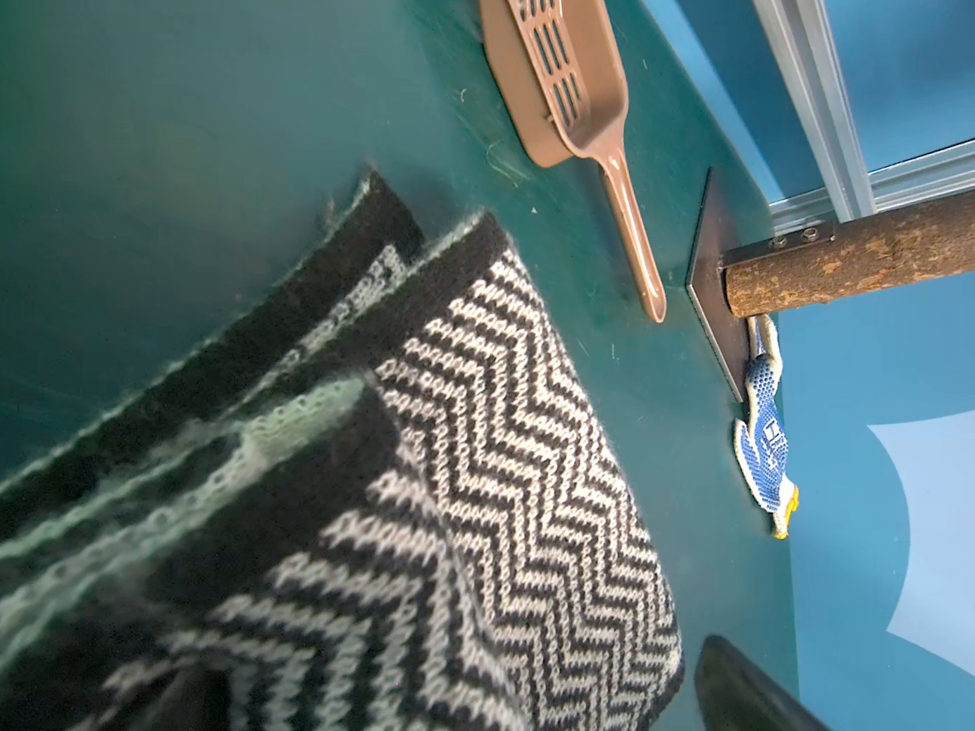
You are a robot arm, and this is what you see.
lateral offset of the brown slotted scoop from the gripper fingers, in cm? Digits only. Use signs: + is right. -> 4.3
how far forward along the gripper's pointing direction is the brown slotted scoop relative to the finger tips
Report lengths in cm. Digits only. -> 18.9
